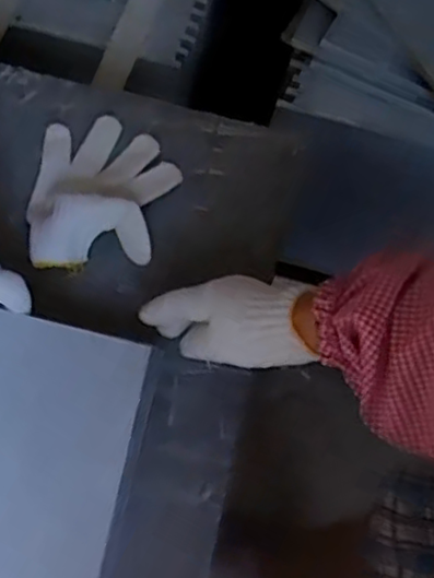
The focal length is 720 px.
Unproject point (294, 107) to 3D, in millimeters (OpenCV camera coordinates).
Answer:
(94, -226, 950)

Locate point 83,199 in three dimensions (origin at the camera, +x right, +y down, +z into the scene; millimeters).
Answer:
(-116, -76, 624)

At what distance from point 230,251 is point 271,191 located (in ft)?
0.248

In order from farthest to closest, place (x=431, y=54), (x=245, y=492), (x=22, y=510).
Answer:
(x=245, y=492) → (x=431, y=54) → (x=22, y=510)

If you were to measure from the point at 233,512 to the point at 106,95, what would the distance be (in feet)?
2.362

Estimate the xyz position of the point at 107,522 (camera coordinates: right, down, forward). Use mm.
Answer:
(-86, 183, 546)

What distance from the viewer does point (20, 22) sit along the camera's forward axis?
94.0 cm

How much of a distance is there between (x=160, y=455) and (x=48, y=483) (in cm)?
9.5

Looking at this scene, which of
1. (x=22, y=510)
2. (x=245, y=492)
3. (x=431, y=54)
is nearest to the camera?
(x=22, y=510)

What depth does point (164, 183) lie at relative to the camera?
69.4 cm

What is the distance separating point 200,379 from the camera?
619mm

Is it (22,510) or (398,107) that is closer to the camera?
(22,510)

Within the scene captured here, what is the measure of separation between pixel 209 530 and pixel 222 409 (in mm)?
102

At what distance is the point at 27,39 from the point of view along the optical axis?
3.107 feet

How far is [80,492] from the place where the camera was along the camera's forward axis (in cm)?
55.0

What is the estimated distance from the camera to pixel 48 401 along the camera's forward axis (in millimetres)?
556

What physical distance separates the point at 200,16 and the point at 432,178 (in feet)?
1.214

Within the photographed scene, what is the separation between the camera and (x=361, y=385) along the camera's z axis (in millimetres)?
470

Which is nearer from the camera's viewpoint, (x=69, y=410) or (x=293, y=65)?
(x=69, y=410)

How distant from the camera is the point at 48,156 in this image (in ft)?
2.256

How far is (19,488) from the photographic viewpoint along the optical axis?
54.2 cm

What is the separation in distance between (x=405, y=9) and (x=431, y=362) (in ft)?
2.023

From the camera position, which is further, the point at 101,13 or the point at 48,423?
the point at 101,13
